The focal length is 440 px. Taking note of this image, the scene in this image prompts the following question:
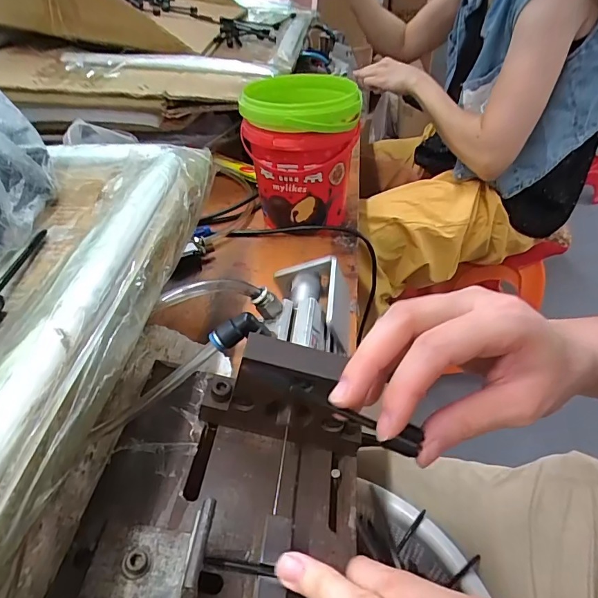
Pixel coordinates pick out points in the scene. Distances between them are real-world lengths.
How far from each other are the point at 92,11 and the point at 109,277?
2.135ft

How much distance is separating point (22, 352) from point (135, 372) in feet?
0.418

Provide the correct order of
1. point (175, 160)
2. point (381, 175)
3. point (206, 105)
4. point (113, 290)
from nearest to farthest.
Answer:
1. point (113, 290)
2. point (175, 160)
3. point (206, 105)
4. point (381, 175)

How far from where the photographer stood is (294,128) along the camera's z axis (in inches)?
17.59

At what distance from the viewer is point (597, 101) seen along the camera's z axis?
0.728 m

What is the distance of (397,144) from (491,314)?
1.086 m

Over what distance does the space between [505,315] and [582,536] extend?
305mm

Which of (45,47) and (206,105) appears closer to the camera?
(206,105)

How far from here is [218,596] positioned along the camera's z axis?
0.215 metres

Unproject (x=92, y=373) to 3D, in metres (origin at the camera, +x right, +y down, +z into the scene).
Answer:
(-0.094, 0.034, 0.201)

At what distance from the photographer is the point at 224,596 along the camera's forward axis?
0.706 feet

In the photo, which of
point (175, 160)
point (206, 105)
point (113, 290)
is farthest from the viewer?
point (206, 105)

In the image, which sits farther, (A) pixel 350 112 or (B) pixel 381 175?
(B) pixel 381 175

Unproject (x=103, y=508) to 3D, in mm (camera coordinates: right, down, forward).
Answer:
(-102, 109, 230)

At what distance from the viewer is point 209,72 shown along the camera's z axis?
673mm

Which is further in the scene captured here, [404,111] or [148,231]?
[404,111]

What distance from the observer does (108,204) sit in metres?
0.316

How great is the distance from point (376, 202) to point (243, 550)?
2.000 ft

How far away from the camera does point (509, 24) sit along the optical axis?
2.199 ft

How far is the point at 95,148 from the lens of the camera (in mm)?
381

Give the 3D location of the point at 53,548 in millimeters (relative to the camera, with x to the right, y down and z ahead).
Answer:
(-125, 127, 225)

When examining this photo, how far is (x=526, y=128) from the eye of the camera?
685 mm

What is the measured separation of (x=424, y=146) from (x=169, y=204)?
2.750 feet
